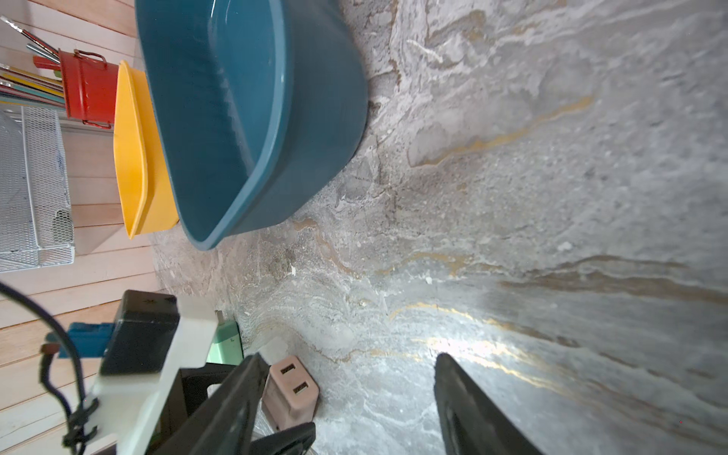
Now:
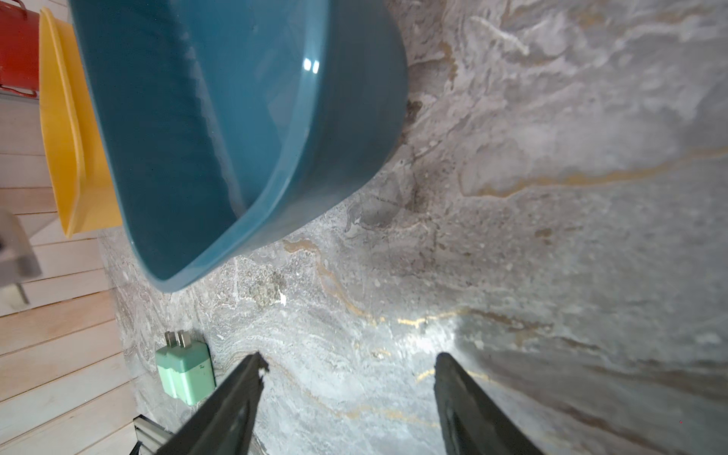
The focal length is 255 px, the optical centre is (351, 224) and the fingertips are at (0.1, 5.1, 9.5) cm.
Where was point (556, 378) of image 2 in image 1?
[479, 296]
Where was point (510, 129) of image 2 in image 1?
[435, 115]
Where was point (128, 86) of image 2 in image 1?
[181, 112]
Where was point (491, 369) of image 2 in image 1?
[438, 299]
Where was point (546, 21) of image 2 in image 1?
[451, 39]
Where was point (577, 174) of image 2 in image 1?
[477, 141]
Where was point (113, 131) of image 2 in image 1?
[171, 144]
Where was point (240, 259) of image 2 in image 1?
[261, 243]
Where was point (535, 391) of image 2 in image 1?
[468, 309]
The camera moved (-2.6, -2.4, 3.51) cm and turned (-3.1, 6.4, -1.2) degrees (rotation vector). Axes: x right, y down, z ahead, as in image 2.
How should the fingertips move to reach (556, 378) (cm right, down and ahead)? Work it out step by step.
In image 1: (479, 296)
Lens distortion: small
With the camera's turn undone = (479, 296) rotated by (3.1, -6.4, 1.2) degrees = (442, 281)
Disparity in x = 442 - 556 = -114 px
Pixels from centre = 442 - 351 = 91 px
Depth = (focal length * move right - pixels from centre * move ahead) / disparity = (255 * (-2.6) - 91 * 3.51) / (-114) = (-663 - 319.41) / (-114) = -982.41 / (-114) = 8.6 cm
Right of the camera: about 7.0 cm
Down from the camera: about 4.9 cm
From the fingertips = (right, down, depth) - fingertips = (7.0, 4.9, 8.6) - (0.1, 5.1, 9.5) = (6.9, -0.2, -0.9) cm
Between the fingers? no
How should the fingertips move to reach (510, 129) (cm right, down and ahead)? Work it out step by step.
In image 1: (435, 115)
Lens distortion: small
With the camera's turn undone = (435, 115) rotated by (3.1, -6.4, 1.2) degrees = (408, 103)
Disparity in x = 408 - 510 = -102 px
Pixels from centre = 408 - 351 = 57 px
Depth = (focal length * move right - pixels from centre * move ahead) / disparity = (255 * (-2.6) - 57 * 3.51) / (-102) = (-663 - 200.07) / (-102) = -863.07 / (-102) = 8.5 cm
Right of the camera: about 5.3 cm
Down from the camera: about -2.9 cm
From the fingertips = (right, down, depth) - fingertips = (5.3, -2.9, 8.5) - (0.1, 5.1, 9.5) = (5.2, -8.0, -1.0) cm
Between the fingers? no
